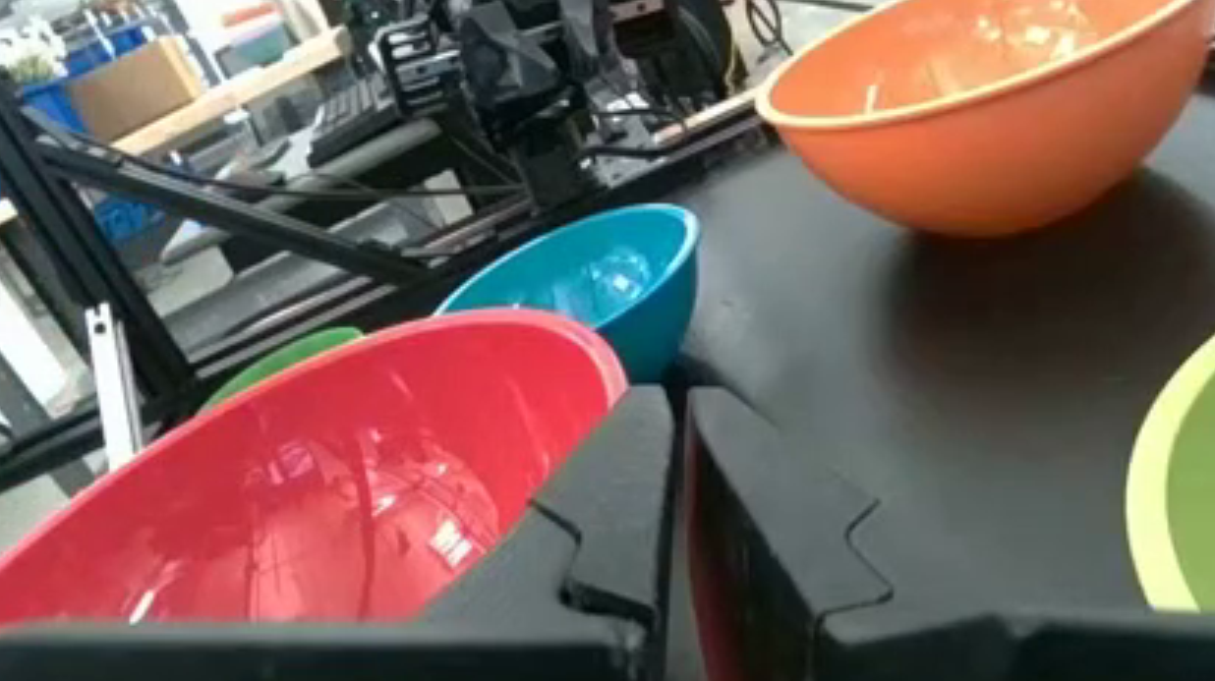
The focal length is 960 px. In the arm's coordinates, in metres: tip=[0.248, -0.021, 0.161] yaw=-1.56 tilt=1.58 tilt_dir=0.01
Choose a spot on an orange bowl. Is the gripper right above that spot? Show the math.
Orange bowl: at (1010, 140)
Where the gripper would land: below the picture
Error right in the picture ≈ 0.134 m
Error up in the picture ≈ 0.265 m
Picture right, in the arm's axes = (cos(yaw), sin(yaw)) = (cos(-1.56), sin(-1.56)) = (0.011, -1.000)
Picture up, in the arm's axes = (-sin(yaw), cos(yaw)) = (1.000, 0.011)
Move = error right * picture right + error up * picture up = 0.134 * (0.011, -1.000) + 0.265 * (1.000, 0.011) = (0.266, -0.131) m
New position = tip + move = (0.248, -0.021) + (0.266, -0.131) = (0.514, -0.152) m
Length of the move = sqrt(0.266^2 + (-0.131)^2) = 0.297 m
Lined up (within 0.02 m)? 0.297 >= 0.02, so no
